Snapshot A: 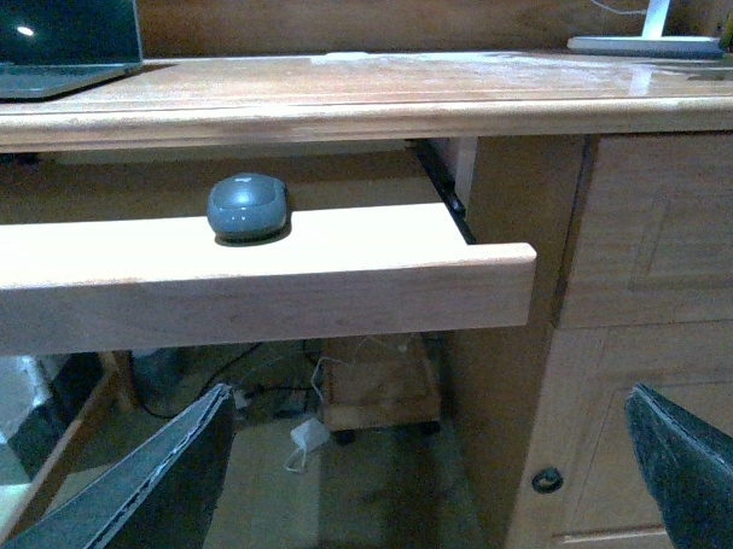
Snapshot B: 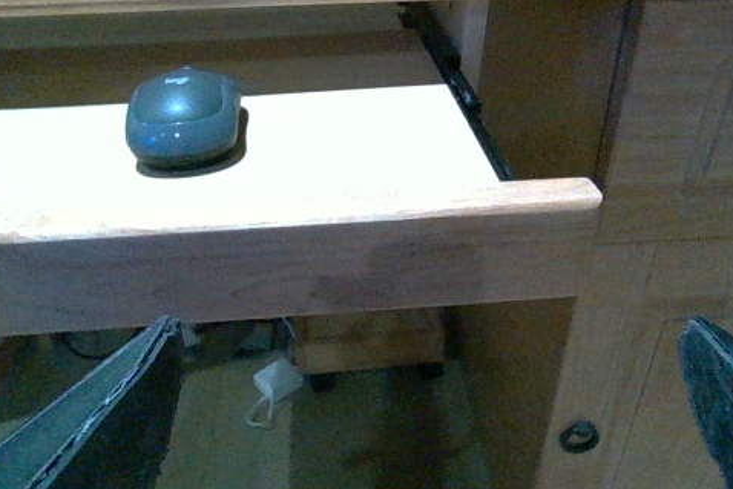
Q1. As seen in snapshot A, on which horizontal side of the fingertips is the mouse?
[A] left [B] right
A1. A

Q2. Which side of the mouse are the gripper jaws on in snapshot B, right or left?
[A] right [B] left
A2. A

